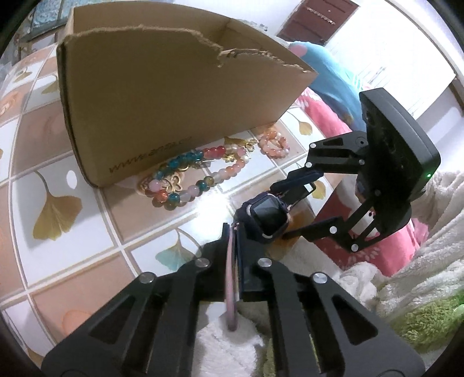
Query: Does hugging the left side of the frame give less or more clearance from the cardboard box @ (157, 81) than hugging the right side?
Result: less
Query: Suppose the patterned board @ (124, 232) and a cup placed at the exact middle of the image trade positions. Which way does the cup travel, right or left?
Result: left
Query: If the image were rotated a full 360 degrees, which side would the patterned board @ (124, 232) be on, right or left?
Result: left
